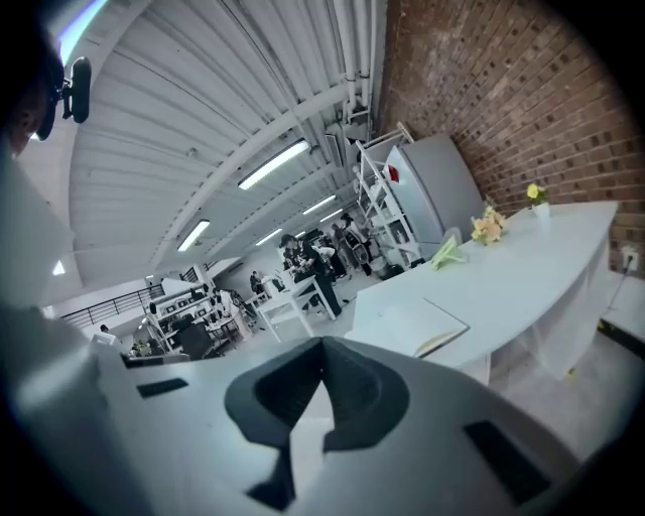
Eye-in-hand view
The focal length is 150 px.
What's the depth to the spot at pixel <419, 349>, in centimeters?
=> Approximately 25.6 centimeters.
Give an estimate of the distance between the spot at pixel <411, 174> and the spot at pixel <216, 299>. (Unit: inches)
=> The distance is about 192.9 inches.
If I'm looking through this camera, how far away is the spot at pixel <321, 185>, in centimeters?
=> The depth is 398.0 centimeters.
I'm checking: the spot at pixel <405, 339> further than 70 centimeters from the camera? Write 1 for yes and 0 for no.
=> 0
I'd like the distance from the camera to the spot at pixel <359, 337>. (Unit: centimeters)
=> Maybe 42.9 centimeters.
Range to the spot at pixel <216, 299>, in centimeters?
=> 367.8 centimeters or so.
